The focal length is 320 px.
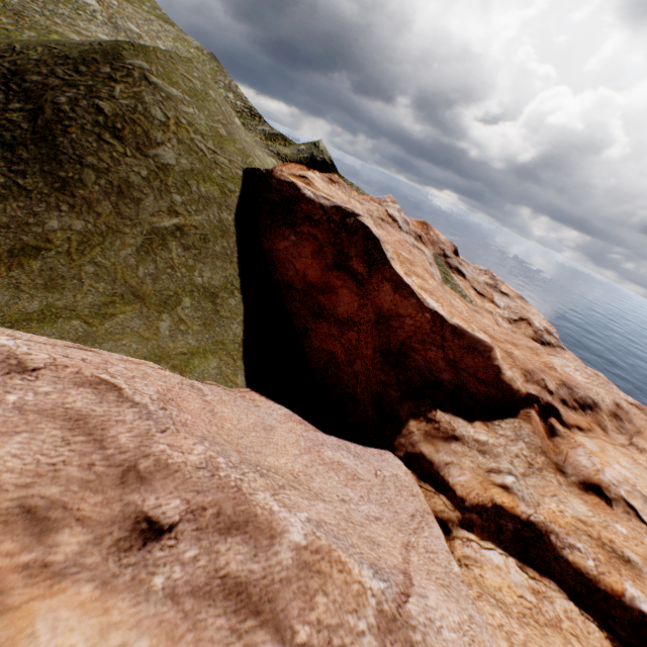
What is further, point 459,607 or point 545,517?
point 545,517

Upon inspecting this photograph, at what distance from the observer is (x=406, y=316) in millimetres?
19859

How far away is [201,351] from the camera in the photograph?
16.9 metres

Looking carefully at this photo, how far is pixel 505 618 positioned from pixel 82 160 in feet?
94.7

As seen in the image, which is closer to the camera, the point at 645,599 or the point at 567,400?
the point at 645,599

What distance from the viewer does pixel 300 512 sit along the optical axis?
422 inches

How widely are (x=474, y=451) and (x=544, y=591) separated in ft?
21.7

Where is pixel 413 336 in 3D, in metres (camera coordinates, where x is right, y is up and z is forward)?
(5.76, -0.80, 20.59)

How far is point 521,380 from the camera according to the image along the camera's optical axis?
23.2m

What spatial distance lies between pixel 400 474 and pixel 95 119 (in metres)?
25.6

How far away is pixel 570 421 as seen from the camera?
2397 centimetres

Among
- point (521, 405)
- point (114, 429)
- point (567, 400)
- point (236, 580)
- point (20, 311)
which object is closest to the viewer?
point (236, 580)

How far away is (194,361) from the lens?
16.4 meters

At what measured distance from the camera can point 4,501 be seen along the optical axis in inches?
326

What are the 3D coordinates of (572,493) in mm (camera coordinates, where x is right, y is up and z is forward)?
(15623, -10679, 20281)

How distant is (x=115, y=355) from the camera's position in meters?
14.1

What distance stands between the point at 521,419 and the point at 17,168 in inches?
1276

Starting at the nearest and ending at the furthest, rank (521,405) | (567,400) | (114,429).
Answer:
(114,429), (521,405), (567,400)

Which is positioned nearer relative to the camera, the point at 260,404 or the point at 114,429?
the point at 114,429

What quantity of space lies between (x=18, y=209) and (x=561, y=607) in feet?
100

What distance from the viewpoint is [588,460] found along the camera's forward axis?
21.7 m

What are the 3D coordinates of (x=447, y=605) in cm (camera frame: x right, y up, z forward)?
(403, -915, 1052)

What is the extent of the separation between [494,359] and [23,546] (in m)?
23.8
